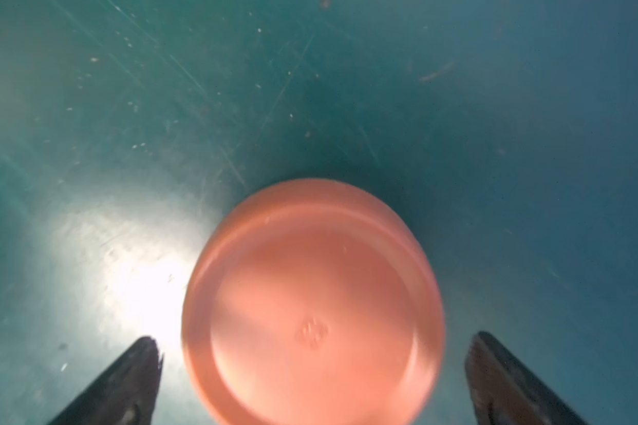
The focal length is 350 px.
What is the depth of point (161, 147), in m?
0.119
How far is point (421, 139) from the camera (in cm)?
11.7
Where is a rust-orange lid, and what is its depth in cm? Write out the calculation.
Pixel: (312, 318)
Edge pixels: (186, 364), (435, 282)
Size in the image = sqrt((435 - 186)**2 + (364 - 282)**2) = 262 px
Actual size ~ 7.7 cm
Depth = focal length * actual size / size in the image = 350 * 7.7 / 262 = 10.3 cm
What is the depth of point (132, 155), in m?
0.120
